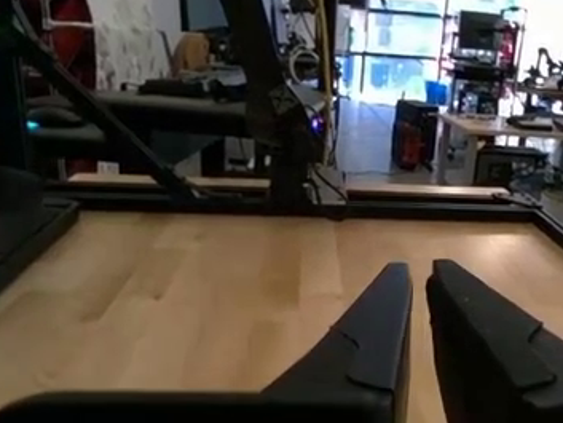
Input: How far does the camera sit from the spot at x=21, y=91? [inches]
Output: 28.8 in
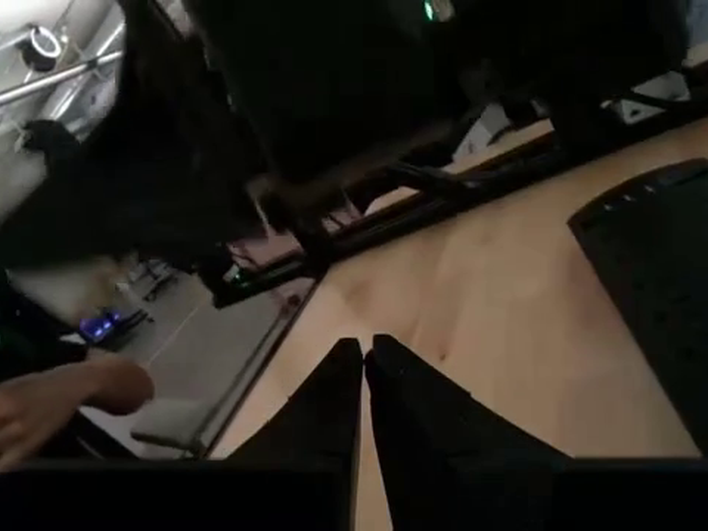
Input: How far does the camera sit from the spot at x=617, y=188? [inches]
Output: 15.3 in
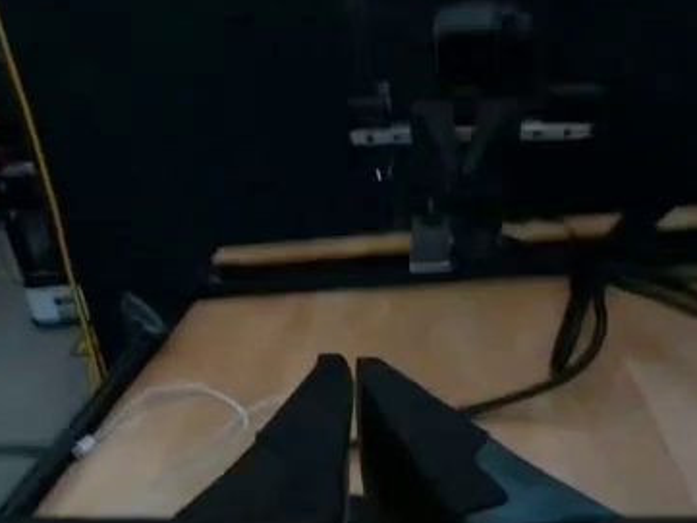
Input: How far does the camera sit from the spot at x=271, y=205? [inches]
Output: 51.9 in
